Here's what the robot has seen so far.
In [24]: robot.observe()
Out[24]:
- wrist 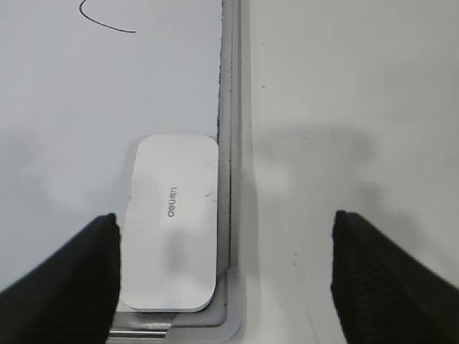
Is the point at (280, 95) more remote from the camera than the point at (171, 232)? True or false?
true

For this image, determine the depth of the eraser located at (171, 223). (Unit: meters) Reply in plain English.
The camera depth at the eraser located at (171, 223) is 0.295 m.

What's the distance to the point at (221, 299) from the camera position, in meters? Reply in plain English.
The point at (221, 299) sits 0.294 m from the camera.

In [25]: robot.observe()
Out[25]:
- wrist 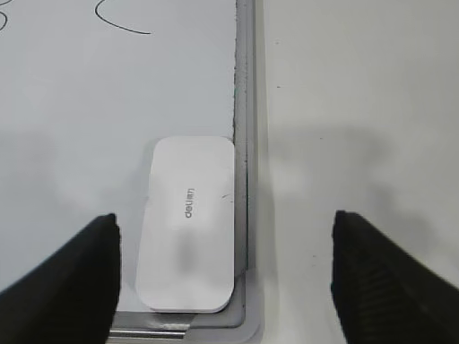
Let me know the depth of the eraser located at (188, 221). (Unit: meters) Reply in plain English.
The camera sees the eraser located at (188, 221) at a depth of 0.297 m.

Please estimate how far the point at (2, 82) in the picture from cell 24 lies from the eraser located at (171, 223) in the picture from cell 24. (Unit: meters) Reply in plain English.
The straight-line distance between the point at (2, 82) in the picture from cell 24 and the eraser located at (171, 223) in the picture from cell 24 is 0.230 m.

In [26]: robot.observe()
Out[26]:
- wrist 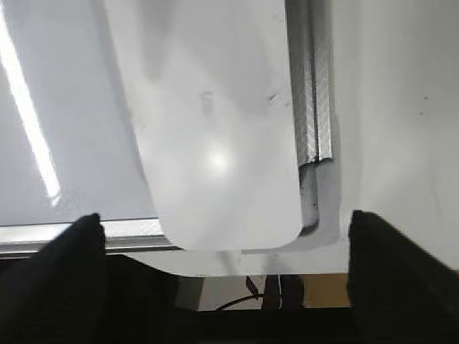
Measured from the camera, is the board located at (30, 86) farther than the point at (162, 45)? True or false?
true

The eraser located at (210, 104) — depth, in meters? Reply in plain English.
In this image, the depth of the eraser located at (210, 104) is roughly 0.165 m.

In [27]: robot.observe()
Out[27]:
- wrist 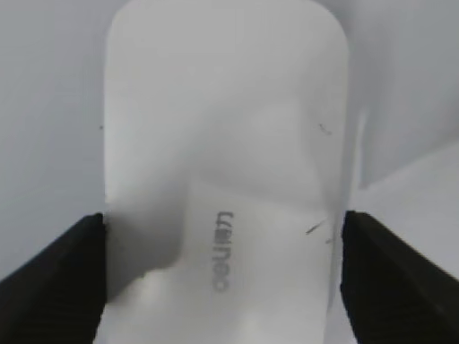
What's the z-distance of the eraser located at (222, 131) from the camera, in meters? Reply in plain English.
From where the picture was taken, the eraser located at (222, 131) is about 0.110 m away.

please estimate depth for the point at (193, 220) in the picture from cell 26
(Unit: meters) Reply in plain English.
Measured from the camera, the point at (193, 220) in the picture from cell 26 is 0.192 m away.

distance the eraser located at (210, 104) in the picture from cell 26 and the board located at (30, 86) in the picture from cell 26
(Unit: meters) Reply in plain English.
The Euclidean distance from the eraser located at (210, 104) in the picture from cell 26 to the board located at (30, 86) in the picture from cell 26 measures 0.093 m.

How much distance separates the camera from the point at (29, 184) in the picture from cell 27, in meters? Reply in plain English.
The distance between the camera and the point at (29, 184) in the picture from cell 27 comes out to 0.145 m.

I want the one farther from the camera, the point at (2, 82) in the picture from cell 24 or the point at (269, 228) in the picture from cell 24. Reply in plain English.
Ranking the point at (2, 82) in the picture from cell 24 and the point at (269, 228) in the picture from cell 24 by depth, the farther comes out as the point at (2, 82) in the picture from cell 24.

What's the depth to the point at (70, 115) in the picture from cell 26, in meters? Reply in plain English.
Seen from the camera, the point at (70, 115) in the picture from cell 26 lies at a depth of 0.208 m.

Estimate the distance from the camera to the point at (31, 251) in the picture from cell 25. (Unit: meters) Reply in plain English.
The point at (31, 251) in the picture from cell 25 lies at roughly 0.321 m from the camera.

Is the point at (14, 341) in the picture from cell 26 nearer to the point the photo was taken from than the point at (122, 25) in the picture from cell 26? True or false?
true

